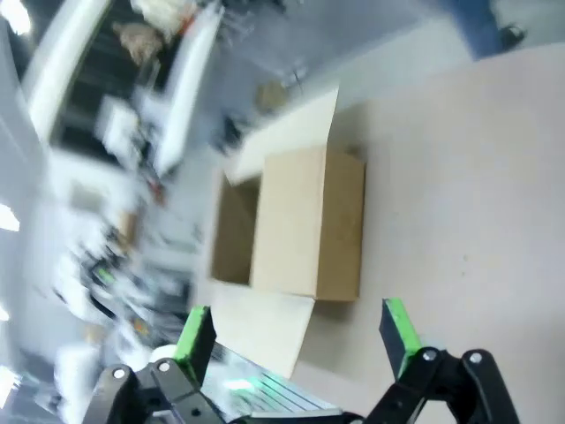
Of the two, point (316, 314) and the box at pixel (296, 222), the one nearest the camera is the box at pixel (296, 222).
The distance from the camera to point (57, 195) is 466.0 cm.
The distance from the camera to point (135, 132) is 476.4 cm.
